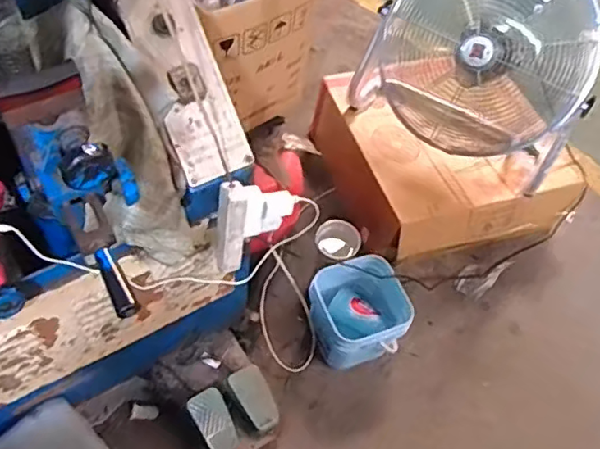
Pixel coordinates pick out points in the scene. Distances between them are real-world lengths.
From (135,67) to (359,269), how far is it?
797 mm

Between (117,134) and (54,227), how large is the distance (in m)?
0.21

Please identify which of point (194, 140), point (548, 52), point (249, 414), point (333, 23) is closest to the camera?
point (194, 140)

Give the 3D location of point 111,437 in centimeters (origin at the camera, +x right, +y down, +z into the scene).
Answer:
(-43.4, 49.2, 131.6)

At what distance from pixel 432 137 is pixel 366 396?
27.41 inches

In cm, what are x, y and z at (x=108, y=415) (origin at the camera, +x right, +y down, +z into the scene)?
(-45.0, 45.1, 134.5)

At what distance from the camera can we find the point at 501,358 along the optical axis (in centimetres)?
156.4

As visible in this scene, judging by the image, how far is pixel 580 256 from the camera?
174.8 centimetres

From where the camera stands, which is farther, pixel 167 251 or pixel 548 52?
pixel 548 52

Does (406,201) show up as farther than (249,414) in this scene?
Yes

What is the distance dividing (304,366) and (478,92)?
0.83 meters

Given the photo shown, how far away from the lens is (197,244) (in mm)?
1057

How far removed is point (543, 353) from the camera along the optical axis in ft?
5.27

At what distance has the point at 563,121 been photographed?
1.44m

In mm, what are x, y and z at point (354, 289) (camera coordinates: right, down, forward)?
(142, 172, 1545)

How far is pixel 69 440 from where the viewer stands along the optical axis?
109.6 centimetres

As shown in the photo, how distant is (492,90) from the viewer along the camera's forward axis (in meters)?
1.52

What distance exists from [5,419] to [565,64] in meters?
1.51

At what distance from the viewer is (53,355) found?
1054mm

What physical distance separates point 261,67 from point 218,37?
17.4 centimetres

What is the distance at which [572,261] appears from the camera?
5.694 feet

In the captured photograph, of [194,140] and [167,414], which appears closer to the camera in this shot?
[194,140]

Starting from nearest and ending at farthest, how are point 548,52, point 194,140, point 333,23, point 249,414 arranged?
point 194,140 < point 249,414 < point 548,52 < point 333,23
